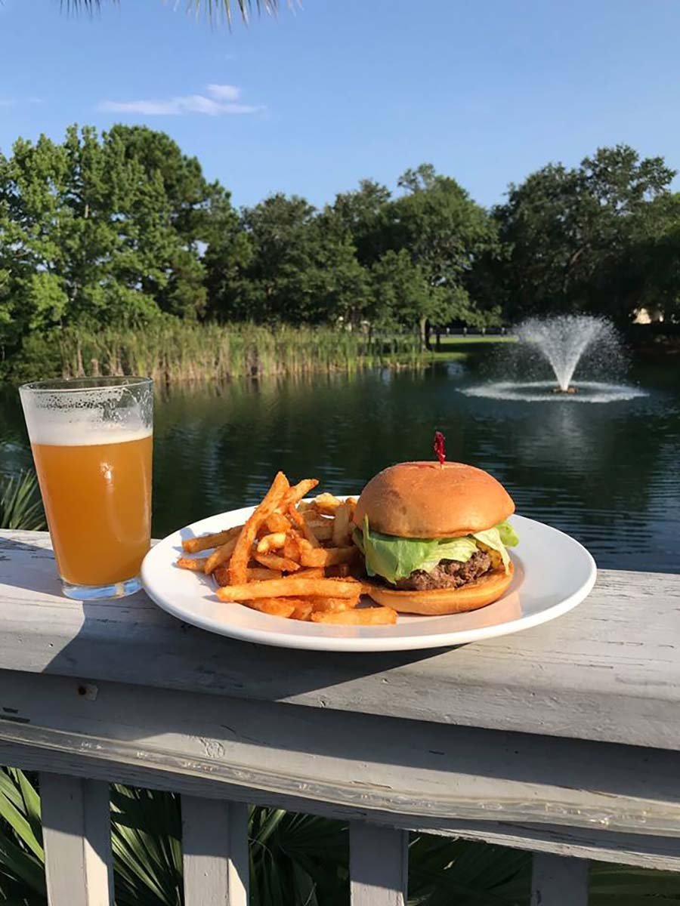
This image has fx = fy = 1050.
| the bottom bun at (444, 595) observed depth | 67cm. |
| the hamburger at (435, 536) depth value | 70cm. |
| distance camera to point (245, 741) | 63cm. |
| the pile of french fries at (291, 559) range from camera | 72cm. |
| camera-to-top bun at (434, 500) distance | 70cm. |
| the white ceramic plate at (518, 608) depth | 65cm. |
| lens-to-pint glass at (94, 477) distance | 72cm. |
